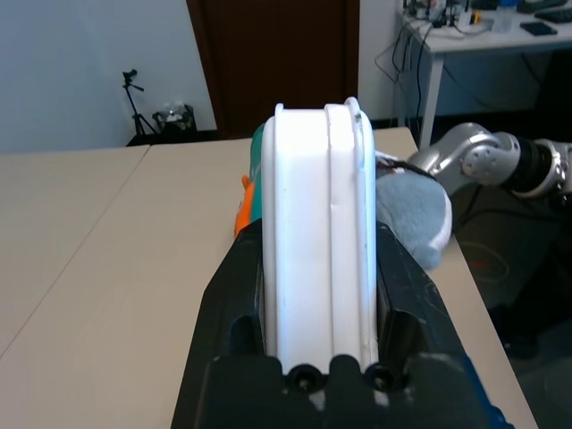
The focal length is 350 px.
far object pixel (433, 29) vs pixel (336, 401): pixel (433, 29)
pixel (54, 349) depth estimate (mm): 416
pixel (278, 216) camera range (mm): 90
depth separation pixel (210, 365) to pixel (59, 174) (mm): 650
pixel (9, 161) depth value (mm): 771
